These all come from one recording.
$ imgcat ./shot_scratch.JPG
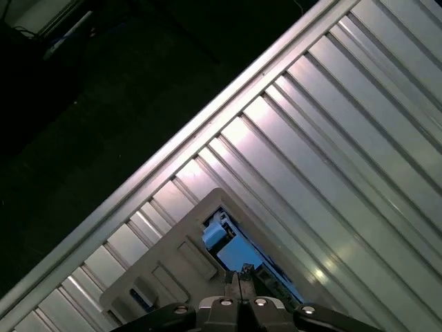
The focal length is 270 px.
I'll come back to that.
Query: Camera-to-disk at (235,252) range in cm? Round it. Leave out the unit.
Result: 19
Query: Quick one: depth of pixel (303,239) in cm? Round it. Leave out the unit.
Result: 35
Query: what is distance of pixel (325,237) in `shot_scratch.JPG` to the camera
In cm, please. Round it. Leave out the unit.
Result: 35
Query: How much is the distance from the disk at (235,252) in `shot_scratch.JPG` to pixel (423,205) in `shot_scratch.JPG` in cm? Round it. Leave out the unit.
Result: 30
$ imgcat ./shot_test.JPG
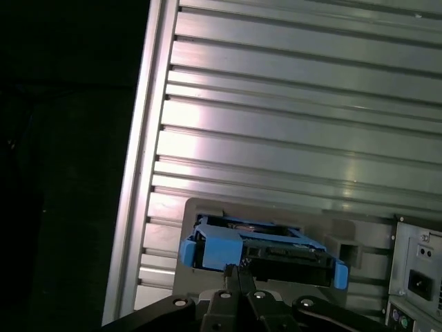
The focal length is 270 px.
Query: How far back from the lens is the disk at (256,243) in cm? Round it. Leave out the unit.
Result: 20
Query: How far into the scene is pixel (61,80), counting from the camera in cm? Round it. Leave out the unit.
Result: 114
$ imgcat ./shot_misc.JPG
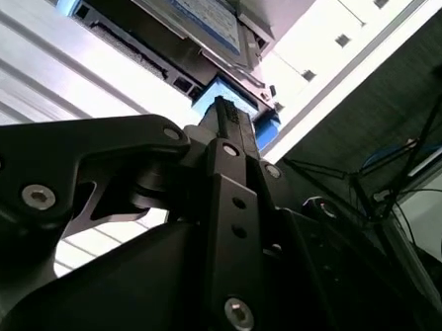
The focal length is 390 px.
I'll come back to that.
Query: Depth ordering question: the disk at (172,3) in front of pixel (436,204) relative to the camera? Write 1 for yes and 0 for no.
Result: 1
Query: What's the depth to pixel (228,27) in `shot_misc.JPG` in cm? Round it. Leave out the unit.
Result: 24
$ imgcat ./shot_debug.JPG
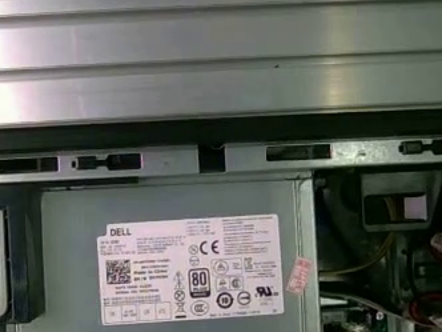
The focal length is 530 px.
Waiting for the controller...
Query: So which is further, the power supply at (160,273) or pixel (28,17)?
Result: pixel (28,17)
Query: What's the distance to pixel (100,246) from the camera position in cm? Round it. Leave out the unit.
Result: 22
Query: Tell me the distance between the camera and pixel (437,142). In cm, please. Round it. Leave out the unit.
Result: 23
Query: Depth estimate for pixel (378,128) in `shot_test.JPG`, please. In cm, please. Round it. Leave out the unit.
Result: 35
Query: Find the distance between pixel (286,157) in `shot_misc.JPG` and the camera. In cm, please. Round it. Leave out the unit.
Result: 133
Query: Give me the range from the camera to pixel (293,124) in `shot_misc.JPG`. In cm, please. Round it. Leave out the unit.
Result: 37
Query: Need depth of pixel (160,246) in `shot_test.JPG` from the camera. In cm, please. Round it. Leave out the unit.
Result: 35
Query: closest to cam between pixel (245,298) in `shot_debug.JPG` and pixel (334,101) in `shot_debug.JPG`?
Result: pixel (245,298) in `shot_debug.JPG`
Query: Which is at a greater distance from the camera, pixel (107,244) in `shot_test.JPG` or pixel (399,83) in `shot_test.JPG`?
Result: pixel (107,244) in `shot_test.JPG`
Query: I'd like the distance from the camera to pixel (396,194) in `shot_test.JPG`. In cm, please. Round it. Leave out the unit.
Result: 35
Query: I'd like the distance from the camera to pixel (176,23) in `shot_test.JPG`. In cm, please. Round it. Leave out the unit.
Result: 36
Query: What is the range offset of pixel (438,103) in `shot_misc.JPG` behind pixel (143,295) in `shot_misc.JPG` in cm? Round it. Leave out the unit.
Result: 114
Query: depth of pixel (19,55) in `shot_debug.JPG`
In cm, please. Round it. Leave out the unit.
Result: 37
